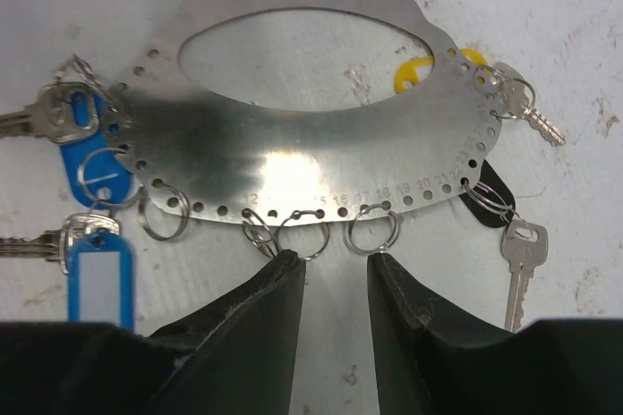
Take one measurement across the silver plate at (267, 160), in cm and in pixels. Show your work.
Real span ≈ 16.2 cm
Edge pixels: (125, 112), (489, 112)
Apparent span = 489 - 125 = 364 px
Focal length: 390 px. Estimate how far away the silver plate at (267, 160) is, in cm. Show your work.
Distance = focal length × real span / apparent span = 390 × 16.2 / 364 = 17.4 cm
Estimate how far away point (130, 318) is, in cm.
14.9
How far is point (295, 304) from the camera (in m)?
0.140
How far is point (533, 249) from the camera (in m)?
0.186
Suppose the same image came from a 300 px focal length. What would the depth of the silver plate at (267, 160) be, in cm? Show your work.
Distance = focal length × real span / apparent span = 300 × 16.2 / 364 = 13.4 cm
